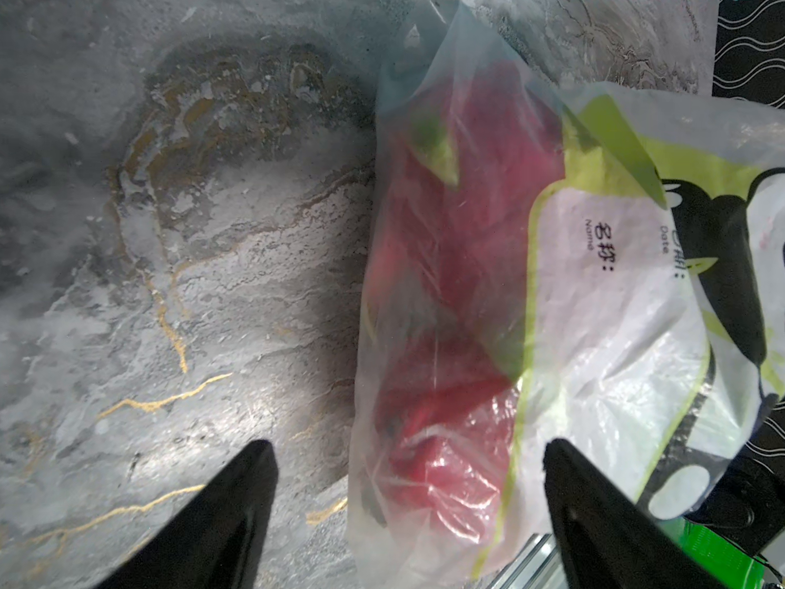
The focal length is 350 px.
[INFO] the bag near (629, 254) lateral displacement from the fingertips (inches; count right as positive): +3
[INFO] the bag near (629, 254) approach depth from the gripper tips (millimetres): 46
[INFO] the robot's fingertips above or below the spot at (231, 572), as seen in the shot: above
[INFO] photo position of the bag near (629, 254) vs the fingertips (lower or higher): higher
